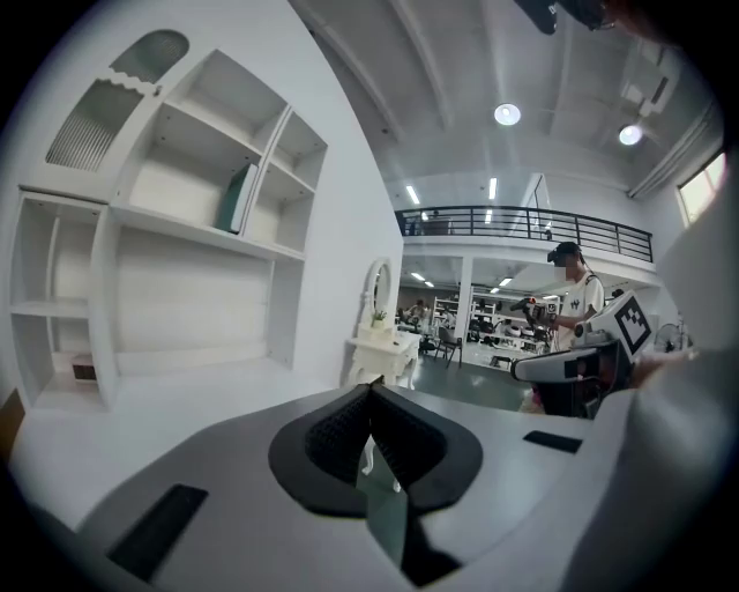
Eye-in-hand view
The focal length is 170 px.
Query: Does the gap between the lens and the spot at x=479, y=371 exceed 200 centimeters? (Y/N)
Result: Y
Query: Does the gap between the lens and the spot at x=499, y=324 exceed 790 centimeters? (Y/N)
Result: N
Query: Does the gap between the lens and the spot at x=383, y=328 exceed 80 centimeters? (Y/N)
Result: Y
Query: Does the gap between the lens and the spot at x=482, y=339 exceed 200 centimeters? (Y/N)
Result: Y
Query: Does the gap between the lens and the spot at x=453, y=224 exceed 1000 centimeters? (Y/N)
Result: N
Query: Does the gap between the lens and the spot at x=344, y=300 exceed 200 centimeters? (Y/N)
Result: N
